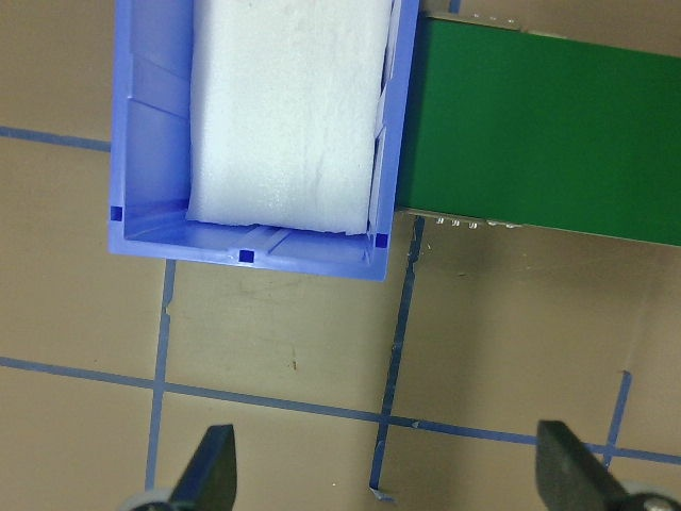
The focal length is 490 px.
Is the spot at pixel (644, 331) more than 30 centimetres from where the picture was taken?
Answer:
yes
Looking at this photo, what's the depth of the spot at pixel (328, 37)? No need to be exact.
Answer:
43 centimetres
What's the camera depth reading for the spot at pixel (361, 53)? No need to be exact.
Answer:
43 centimetres
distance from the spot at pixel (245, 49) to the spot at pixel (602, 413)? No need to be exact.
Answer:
50 centimetres
